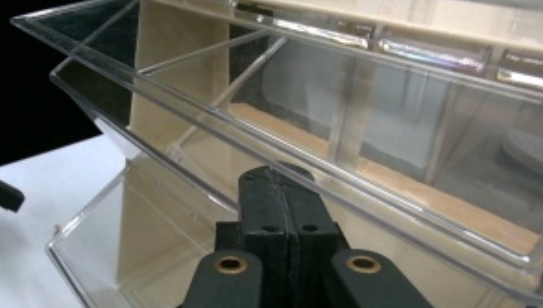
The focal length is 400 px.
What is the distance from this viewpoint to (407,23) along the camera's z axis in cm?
15.4

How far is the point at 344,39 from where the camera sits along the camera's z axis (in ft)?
0.573

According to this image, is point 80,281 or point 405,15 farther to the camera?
point 80,281

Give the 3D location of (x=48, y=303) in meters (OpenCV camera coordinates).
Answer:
(-0.194, 0.130, 0.327)

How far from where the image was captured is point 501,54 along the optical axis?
0.136m

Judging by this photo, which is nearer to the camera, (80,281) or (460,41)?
(460,41)

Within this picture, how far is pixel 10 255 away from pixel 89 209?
0.511 ft

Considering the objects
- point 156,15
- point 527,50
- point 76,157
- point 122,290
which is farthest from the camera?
point 76,157

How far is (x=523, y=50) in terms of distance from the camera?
131mm

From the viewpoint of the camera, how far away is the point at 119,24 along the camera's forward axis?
10.05 inches

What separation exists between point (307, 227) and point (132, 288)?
0.306m

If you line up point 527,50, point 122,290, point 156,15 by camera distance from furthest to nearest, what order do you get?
point 122,290
point 156,15
point 527,50

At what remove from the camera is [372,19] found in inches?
6.38

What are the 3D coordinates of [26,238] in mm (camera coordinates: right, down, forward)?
(-256, 89, 394)

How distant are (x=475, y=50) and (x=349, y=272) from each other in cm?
10.6

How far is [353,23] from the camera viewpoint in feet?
0.550

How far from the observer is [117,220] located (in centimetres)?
31.4

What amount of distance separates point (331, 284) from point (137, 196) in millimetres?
273

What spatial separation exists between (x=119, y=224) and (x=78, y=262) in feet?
0.141

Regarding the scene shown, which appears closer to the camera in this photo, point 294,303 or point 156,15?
point 294,303

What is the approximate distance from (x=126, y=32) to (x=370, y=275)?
241 mm

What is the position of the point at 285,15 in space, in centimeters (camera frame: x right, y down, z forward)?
(0.6, -6.4, 19.1)

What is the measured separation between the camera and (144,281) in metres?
0.350
